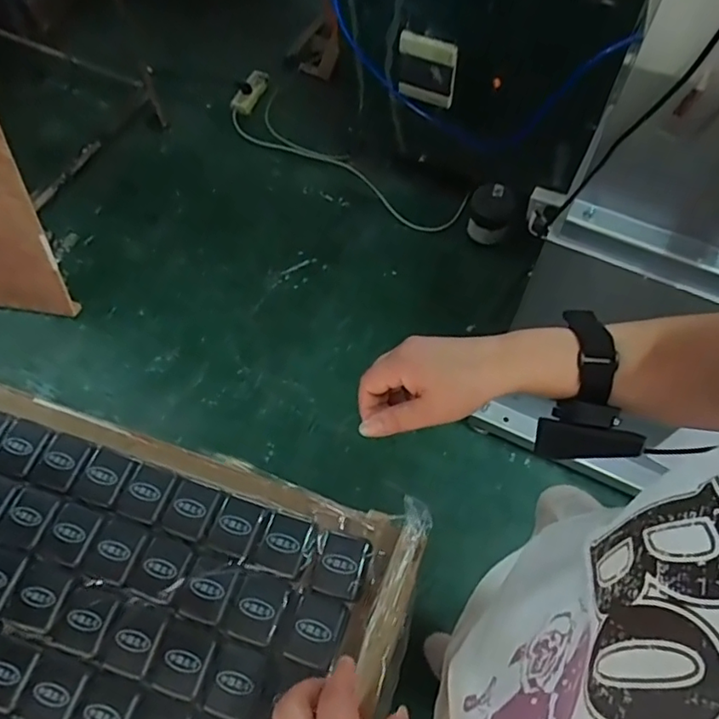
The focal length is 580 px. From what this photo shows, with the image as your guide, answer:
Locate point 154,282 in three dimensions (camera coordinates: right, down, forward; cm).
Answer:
(-54.0, -20.3, 154.8)

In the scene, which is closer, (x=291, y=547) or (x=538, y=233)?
(x=291, y=547)

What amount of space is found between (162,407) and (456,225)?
0.882 metres

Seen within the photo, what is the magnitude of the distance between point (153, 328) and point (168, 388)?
0.648ft

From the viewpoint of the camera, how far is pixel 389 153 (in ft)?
5.451

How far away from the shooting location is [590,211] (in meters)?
0.806

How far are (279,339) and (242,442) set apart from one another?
0.287m

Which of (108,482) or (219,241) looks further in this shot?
(219,241)

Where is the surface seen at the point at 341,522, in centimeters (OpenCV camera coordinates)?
(-1.3, 12.0, 42.5)

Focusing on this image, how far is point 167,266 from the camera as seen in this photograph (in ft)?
5.144

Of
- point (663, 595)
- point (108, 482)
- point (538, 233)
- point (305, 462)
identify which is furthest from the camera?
point (538, 233)

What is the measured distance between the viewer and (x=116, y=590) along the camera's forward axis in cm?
41.1

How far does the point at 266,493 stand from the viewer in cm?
44.0

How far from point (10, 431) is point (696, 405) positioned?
0.519 metres

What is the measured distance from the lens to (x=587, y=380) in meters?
0.401

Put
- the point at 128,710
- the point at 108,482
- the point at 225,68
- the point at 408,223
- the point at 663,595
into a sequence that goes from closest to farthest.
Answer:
the point at 663,595
the point at 128,710
the point at 108,482
the point at 408,223
the point at 225,68

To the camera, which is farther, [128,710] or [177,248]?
[177,248]

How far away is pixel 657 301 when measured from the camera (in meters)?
0.836

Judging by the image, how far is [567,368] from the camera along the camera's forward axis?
40.1 centimetres

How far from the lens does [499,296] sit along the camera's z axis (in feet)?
4.901

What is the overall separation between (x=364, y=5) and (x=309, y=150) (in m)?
0.514

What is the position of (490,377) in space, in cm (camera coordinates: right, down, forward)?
(9.3, 1.3, 40.8)

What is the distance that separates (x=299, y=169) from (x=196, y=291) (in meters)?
0.479
